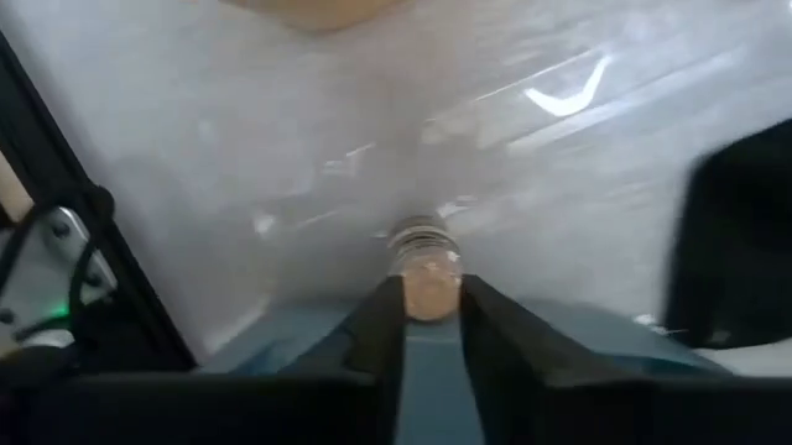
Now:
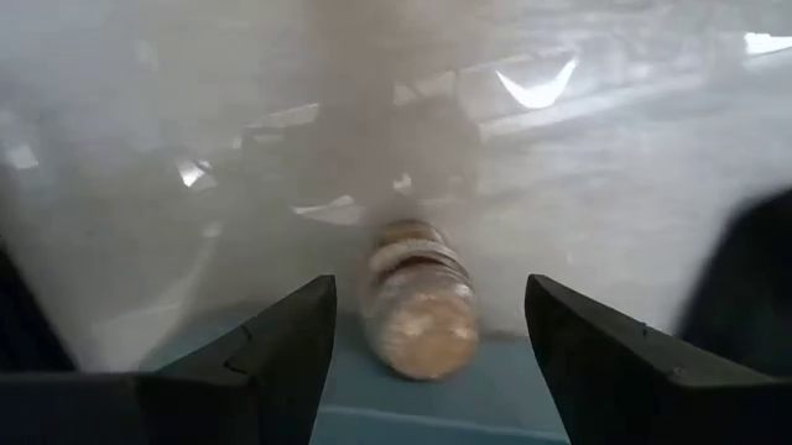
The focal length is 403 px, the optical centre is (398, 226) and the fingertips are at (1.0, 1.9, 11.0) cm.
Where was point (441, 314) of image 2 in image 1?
[434, 272]
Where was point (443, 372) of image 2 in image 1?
[443, 314]
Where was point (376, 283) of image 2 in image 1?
[392, 257]
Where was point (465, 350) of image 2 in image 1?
[455, 296]
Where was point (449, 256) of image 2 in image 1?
[444, 235]
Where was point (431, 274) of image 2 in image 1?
[427, 246]
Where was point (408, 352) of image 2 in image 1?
[415, 301]
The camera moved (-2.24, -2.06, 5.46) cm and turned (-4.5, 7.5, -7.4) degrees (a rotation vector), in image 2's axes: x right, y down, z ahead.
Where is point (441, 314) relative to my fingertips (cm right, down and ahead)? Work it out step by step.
Same point in image 1: (434, 272)
Lens distortion: small
Without the rotation = (434, 272) rotated by (4.5, -7.5, 7.4) degrees = (377, 241)
Disparity in y = 241 - 314 = -73 px
Pixels from centre = 241 - 226 = 15 px
Depth = (focal length * move down - pixels from centre * move ahead) / disparity = (403 * (-2.06) - 15 * 5.46) / (-73) = (-830.18 - 81.9) / (-73) = -912.08 / (-73) = 12.5 cm
Right of the camera = (x - centre x) * depth / focal length = (441 - 398) * 12.5 / 403 = 1.3 cm
Down from the camera = (y - centre y) * depth / focal length = (314 - 226) * 12.5 / 403 = 2.7 cm
Offset = (right, down, depth) - fingertips = (1.3, 2.7, 12.5) - (1.0, 1.9, 11.0) = (0.3, 0.8, 1.5) cm
Is that point where the fingertips would close? maybe
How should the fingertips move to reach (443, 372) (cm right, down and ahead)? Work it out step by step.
Same point in image 1: (443, 314)
Lens distortion: small
Without the rotation = (443, 314) rotated by (4.5, -7.5, 7.4) degrees = (380, 283)
Disparity in y = 283 - 372 = -89 px
Pixels from centre = 283 - 226 = 57 px
Depth = (focal length * move down - pixels from centre * move ahead) / disparity = (403 * (-2.06) - 57 * 5.46) / (-89) = (-830.18 - 311.22) / (-89) = -1141.4 / (-89) = 12.8 cm
Right of the camera = (x - centre x) * depth / focal length = (443 - 398) * 12.8 / 403 = 1.4 cm
Down from the camera = (y - centre y) * depth / focal length = (372 - 226) * 12.8 / 403 = 4.6 cm
Offset = (right, down, depth) - fingertips = (1.4, 4.6, 12.8) - (1.0, 1.9, 11.0) = (0.4, 2.7, 1.8) cm
Is that point where the fingertips would close? no
